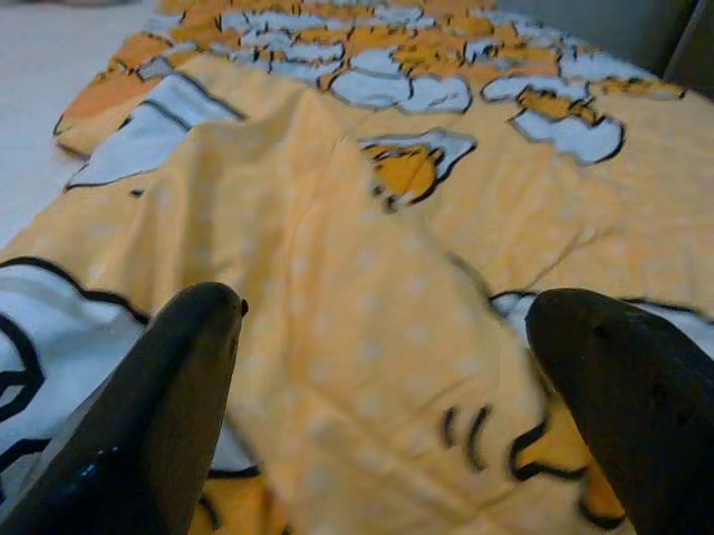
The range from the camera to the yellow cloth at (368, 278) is 24.7cm.
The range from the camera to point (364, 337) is 23.3cm.
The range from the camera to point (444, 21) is 88.1cm.
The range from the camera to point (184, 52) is 66.1cm.
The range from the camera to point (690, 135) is 47.6cm.
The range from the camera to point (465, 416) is 21.3cm.
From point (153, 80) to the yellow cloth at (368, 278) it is 47.2cm.
